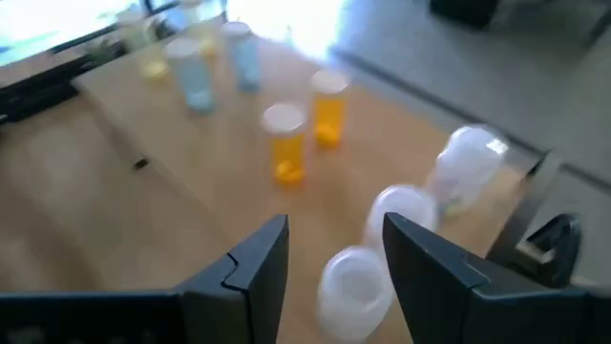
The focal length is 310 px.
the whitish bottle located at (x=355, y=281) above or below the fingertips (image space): below
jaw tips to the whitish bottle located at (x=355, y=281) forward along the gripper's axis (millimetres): 13
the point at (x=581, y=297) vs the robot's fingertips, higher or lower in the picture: lower
